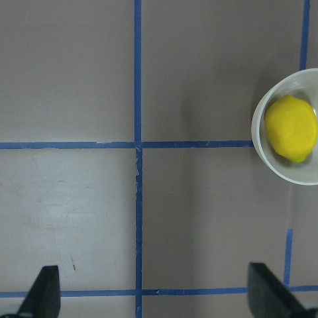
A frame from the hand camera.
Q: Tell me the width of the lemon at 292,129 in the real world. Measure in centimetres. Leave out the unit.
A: 7.5
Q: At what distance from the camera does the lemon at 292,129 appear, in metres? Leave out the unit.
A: 0.409
